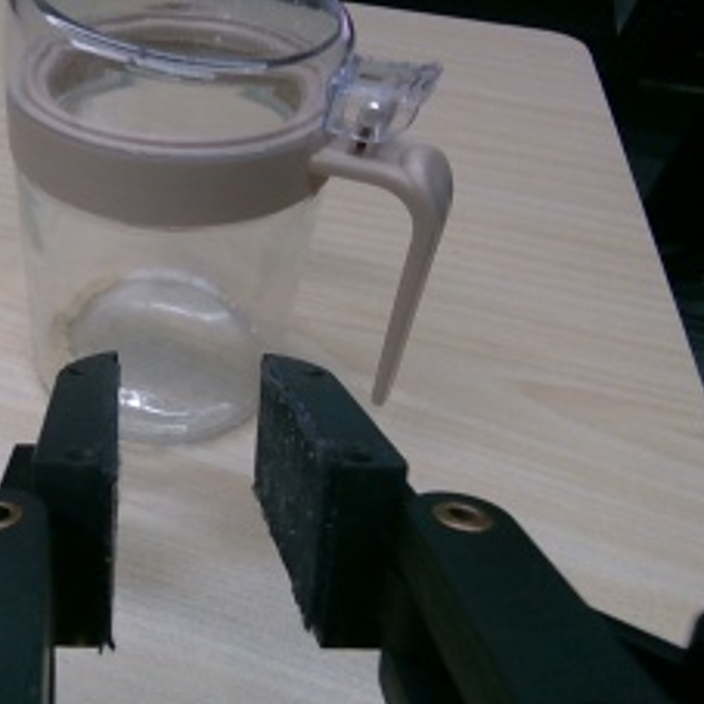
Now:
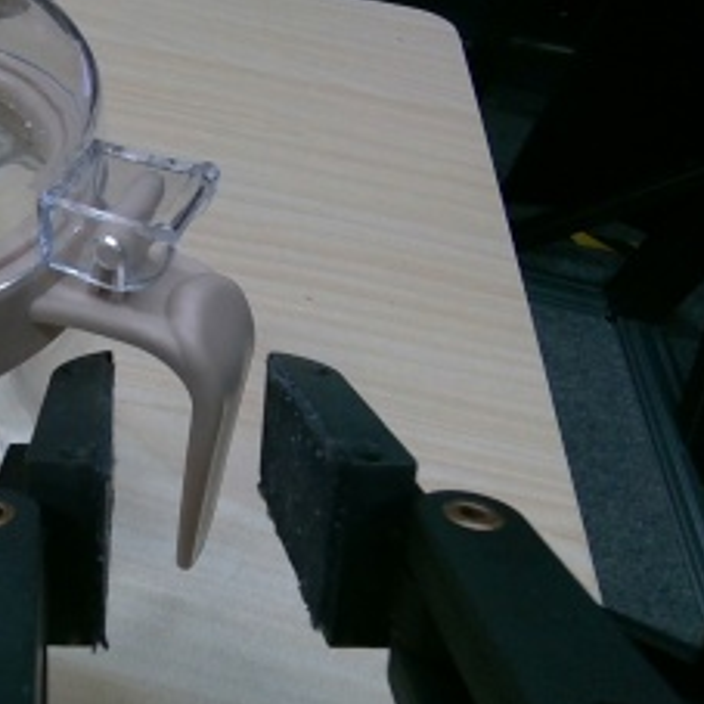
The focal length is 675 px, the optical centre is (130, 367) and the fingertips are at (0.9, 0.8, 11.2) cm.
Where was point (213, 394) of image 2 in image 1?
[431, 217]
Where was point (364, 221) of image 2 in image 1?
[503, 198]
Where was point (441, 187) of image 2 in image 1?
[576, 173]
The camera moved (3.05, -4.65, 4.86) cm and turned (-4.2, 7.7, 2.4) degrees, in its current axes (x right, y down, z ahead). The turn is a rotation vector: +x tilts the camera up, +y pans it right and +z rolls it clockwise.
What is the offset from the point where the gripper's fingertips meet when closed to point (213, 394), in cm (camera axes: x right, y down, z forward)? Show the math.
In image 1: (431, 217)
Lens distortion: small
Without the rotation = (431, 217) rotated by (4.2, -7.7, -2.4) degrees = (325, 162)
Shift in y = 162 − 394 = -232 px
Pixels from centre = 162 − 367 = -205 px
Depth = (focal length × move down − pixels from centre × move ahead) ÷ shift = (675 × (-4.65) − (-205) × 4.86) ÷ (-232) = (-3138.75 − (-996.3)) ÷ (-232) = -2142.45 ÷ (-232) = 9.2 cm
Right of the camera = (x − centre x) × depth ÷ focal length = (213 − 130) × 9.2 ÷ 675 = 1.1 cm
Down from the camera = (y − centre y) × depth ÷ focal length = (394 − 367) × 9.2 ÷ 675 = 0.4 cm
Offset = (right, down, depth) − fingertips = (1.1, 0.4, 9.2) − (0.9, 0.8, 11.2) = (0.2, -0.4, -2.0) cm
Would the fingertips close on that exact spot? maybe
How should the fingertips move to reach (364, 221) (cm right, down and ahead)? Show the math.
In image 1: (503, 198)
Lens distortion: small
Without the rotation = (503, 198) rotated by (4.2, -7.7, -2.4) degrees = (391, 143)
Shift in y = 143 − 221 = -78 px
Pixels from centre = 143 − 367 = -224 px
Depth = (focal length × move down − pixels from centre × move ahead) ÷ shift = (675 × (-4.65) − (-224) × 4.86) ÷ (-78) = (-3138.75 − (-1088.64)) ÷ (-78) = -2050.11 ÷ (-78) = 26.3 cm
Right of the camera = (x − centre x) × depth ÷ focal length = (364 − 130) × 26.3 ÷ 675 = 9.1 cm
Down from the camera = (y − centre y) × depth ÷ focal length = (221 − 367) × 26.3 ÷ 675 = -5.7 cm
Offset = (right, down, depth) − fingertips = (9.1, -5.7, 26.3) − (0.9, 0.8, 11.2) = (8.2, -6.5, 15.1) cm
Would the fingertips close on that exact spot? no
